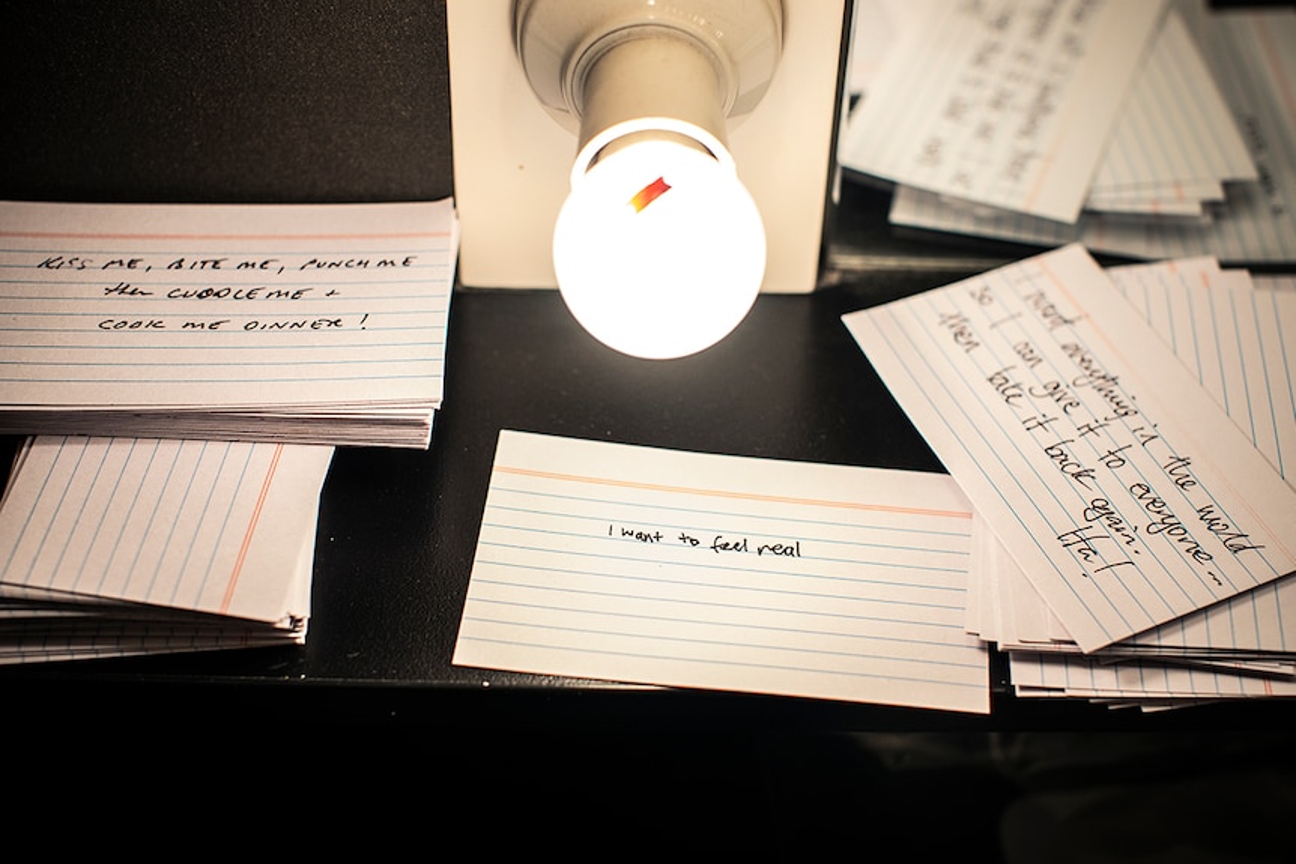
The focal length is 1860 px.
**Checking: how far is the lined paper card at (725,574) from my camera right now?
[a] 267 millimeters [b] 448 millimeters [c] 159 millimeters [d] 94 millimeters**
b

**The glowing bulb glass at (659,248) is how far from the camera?
[a] 206 millimeters [b] 428 millimeters**
b

**What distance is the spot at (104,513) from the camera at?
[a] 742 millimeters [b] 441 millimeters**
b

**Quick check: how far is the lined paper card at (725,574) from the glowing bulb glass at (659,248)?
[a] 81 millimeters [b] 40 millimeters**
a

**need distance the spot at (104,513) to the spot at (166,325)
[a] 162 millimeters [b] 95 millimeters [c] 276 millimeters [d] 55 millimeters**
d

**how far away is the spot at (964,451) from the camera in this shot
[a] 473 millimeters [b] 918 millimeters**
a

**From the viewpoint of this shot, is the spot at (166,325) under 240 millimeters away?
[a] No [b] Yes**
a

